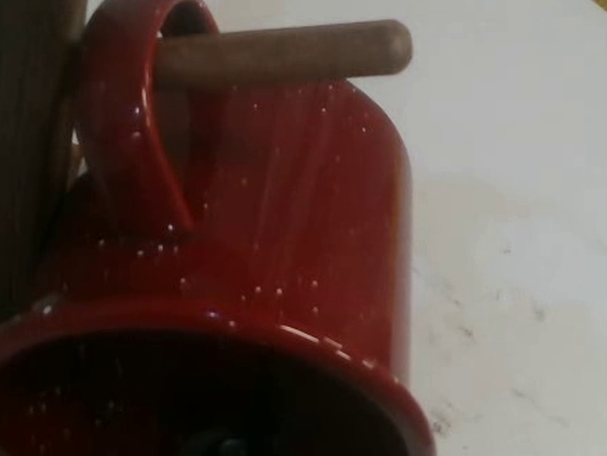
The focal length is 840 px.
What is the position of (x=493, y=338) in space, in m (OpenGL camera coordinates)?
(0.074, -0.043, -0.328)

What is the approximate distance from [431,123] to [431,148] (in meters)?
0.016

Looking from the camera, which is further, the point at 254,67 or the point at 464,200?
the point at 464,200

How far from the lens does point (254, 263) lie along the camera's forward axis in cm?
15.5

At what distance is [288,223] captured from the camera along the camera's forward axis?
16.4cm

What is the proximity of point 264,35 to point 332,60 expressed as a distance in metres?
0.013

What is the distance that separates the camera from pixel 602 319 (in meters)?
0.352

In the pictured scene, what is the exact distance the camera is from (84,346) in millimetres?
208

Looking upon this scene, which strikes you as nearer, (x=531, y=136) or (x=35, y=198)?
(x=35, y=198)

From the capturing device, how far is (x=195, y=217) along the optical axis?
158 millimetres

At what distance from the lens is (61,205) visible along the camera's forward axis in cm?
17.9

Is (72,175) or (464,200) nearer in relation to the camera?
(72,175)

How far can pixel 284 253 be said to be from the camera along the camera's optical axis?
159mm

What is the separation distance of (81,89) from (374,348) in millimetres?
70

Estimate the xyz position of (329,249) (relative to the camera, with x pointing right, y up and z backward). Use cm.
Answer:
(0.5, -0.4, -16.5)

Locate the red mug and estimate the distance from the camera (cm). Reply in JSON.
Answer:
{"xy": [278, 277], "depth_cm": 15.5}

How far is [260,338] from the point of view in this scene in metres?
0.146

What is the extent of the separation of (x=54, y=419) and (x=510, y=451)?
17.1 centimetres
